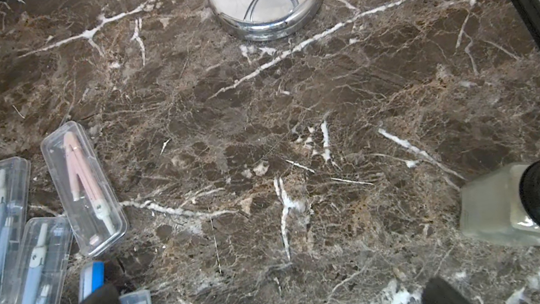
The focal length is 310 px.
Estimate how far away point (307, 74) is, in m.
0.34
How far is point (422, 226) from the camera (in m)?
0.27
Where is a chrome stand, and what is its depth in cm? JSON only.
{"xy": [266, 0], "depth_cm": 35.9}
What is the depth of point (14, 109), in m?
0.38
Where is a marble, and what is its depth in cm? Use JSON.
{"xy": [291, 157], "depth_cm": 31.0}
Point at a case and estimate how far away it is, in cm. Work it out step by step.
Location: (91, 205)
Opposite edges: (59, 127), (108, 247)
Size in pixels = √((108 - 59)² + (247 - 127)²) = 130 px
Physical size ≈ 14.0 cm
Depth = focal length × physical size / size in pixels = 310 × 14.0 / 130 = 33.4 cm
